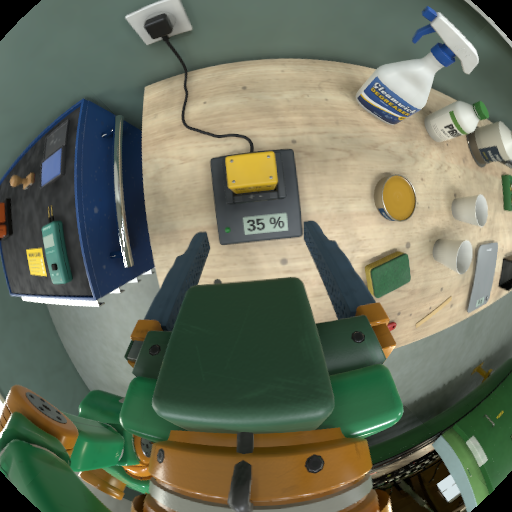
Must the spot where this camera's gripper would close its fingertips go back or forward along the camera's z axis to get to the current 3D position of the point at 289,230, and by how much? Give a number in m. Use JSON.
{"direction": "forward", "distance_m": 0.152}

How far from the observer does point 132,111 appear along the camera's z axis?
373 millimetres

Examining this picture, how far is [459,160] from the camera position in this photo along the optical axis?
29.0cm

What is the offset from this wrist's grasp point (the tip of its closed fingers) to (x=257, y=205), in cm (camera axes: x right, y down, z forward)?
(0.3, -6.2, 14.5)

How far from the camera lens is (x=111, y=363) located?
1.58 metres

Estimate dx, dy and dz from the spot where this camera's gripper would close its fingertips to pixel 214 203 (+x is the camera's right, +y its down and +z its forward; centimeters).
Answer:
(-6.8, -6.8, 14.9)

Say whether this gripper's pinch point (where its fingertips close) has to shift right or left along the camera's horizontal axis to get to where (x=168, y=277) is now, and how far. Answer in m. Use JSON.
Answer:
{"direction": "left", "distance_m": 0.052}

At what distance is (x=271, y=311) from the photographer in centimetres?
4.1

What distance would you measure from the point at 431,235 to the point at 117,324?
211.0cm

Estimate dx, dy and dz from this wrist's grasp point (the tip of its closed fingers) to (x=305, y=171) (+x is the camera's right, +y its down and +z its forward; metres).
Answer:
(0.088, -0.131, 0.158)

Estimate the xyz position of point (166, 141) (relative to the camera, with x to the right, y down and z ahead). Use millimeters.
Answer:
(-173, -221, 319)

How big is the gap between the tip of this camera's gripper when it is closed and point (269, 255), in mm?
194

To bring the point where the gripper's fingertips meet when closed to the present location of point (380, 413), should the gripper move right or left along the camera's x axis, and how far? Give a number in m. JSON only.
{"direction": "right", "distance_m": 0.031}

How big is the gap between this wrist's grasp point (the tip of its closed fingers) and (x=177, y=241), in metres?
0.24

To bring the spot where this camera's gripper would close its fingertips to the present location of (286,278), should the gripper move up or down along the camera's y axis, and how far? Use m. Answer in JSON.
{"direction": "down", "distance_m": 0.024}

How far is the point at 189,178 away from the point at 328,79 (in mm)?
351

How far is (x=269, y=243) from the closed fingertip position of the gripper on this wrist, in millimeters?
189

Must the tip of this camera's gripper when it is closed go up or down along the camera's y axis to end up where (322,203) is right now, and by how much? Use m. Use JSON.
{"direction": "up", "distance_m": 0.076}

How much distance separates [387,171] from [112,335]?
222.3cm

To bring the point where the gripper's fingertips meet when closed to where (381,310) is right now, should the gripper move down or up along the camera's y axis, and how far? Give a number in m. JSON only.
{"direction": "down", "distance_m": 0.041}
